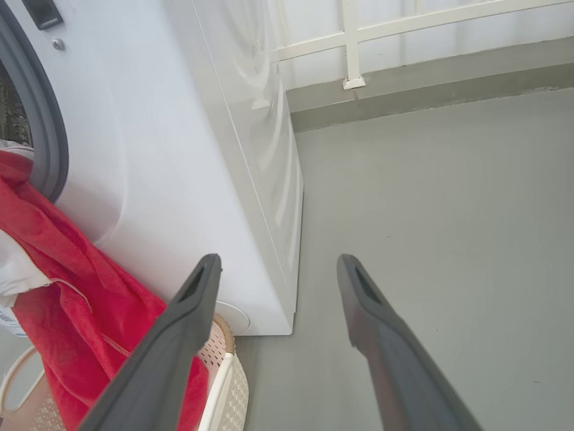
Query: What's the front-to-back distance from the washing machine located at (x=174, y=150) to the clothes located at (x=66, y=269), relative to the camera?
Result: Roughly 0.038 m.
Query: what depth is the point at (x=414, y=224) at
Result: Roughly 0.594 m.
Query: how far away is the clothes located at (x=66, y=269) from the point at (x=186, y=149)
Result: Roughly 0.184 m.
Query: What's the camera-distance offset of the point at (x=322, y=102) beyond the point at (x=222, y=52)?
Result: Roughly 0.691 m.
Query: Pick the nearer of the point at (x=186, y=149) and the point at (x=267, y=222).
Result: The point at (x=186, y=149).
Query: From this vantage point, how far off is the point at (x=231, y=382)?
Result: Roughly 0.327 m.
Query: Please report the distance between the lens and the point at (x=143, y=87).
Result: Roughly 0.218 m.
